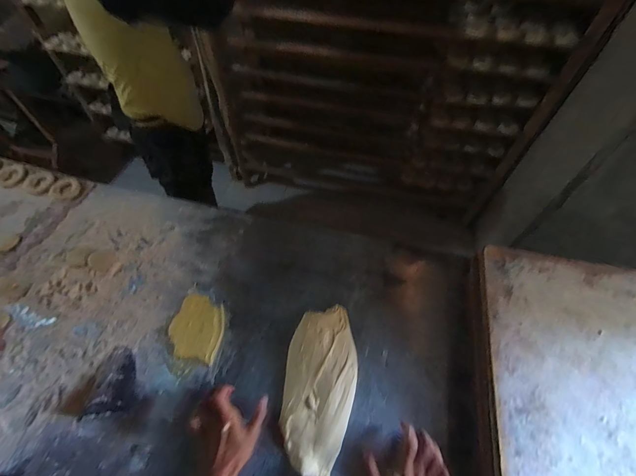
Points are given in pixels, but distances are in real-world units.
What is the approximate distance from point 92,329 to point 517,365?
0.84 meters

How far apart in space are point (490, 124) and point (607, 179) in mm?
595

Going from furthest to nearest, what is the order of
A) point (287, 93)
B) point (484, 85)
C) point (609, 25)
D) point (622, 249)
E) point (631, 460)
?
point (287, 93) > point (484, 85) > point (609, 25) > point (622, 249) > point (631, 460)

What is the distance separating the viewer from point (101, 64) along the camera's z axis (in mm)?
895

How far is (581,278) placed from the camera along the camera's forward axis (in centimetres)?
62.1

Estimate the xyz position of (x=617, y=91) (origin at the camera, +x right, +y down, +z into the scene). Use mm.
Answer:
(992, -485, 1002)

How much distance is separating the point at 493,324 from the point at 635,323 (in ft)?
0.88

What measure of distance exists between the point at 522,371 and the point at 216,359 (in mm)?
563

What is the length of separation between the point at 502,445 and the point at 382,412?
18.8 cm

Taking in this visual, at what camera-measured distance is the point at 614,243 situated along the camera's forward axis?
0.87 meters

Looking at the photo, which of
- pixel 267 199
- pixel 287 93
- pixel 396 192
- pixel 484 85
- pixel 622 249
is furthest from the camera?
pixel 267 199

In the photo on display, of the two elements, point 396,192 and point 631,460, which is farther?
point 396,192

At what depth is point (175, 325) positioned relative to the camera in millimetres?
647

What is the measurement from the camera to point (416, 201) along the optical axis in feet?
6.11

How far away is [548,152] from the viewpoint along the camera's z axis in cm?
130.3

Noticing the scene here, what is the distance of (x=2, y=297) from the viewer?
693 mm

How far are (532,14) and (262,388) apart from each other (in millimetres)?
1478

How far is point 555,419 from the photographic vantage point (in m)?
0.48

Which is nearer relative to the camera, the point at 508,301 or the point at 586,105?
the point at 508,301

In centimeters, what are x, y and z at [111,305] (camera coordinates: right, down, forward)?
(-46.0, 15.1, 67.4)

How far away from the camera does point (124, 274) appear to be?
0.72m

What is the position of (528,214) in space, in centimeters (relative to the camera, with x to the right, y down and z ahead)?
(95.8, -10.6, 137.8)

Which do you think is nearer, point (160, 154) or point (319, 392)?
point (319, 392)
